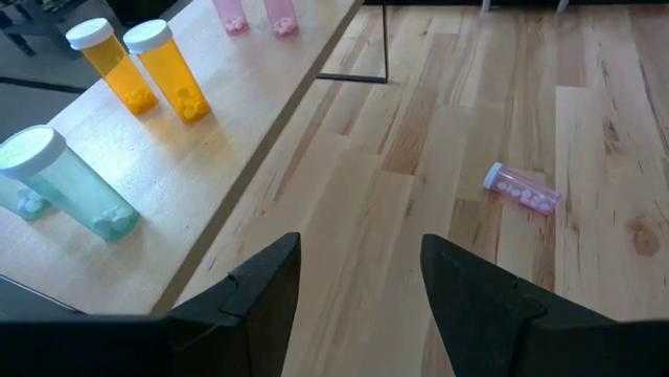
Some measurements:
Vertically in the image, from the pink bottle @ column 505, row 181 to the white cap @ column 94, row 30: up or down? up
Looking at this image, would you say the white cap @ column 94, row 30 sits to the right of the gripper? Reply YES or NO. NO
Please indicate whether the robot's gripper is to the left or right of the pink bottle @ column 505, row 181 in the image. left
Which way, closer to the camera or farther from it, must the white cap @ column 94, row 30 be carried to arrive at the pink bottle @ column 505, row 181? farther
